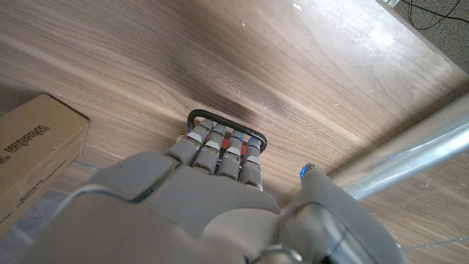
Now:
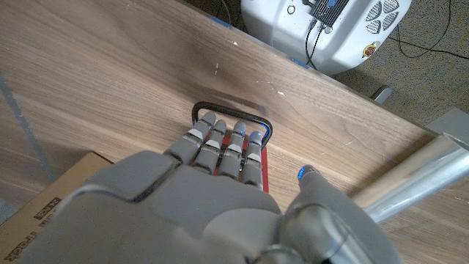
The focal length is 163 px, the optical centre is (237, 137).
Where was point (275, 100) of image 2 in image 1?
[289, 18]
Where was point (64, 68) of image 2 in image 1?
out of view
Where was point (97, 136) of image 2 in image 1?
[48, 70]
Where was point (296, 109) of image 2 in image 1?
[314, 36]
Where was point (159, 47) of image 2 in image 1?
out of view
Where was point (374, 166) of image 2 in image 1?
[392, 124]
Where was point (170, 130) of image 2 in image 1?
[145, 65]
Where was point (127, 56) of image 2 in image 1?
out of view
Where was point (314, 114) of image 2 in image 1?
[337, 44]
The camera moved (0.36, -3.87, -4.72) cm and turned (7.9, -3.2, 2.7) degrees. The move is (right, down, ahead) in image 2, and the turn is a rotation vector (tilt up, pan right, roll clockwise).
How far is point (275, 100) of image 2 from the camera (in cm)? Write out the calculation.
Same point in image 1: (289, 18)
Lens distortion: small, but non-square pixels can throw off triangulation
Depth ≈ 21.0 cm
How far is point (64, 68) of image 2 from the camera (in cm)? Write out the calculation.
Same point in image 1: out of view, so can't triangulate
Depth ≈ 22.5 cm
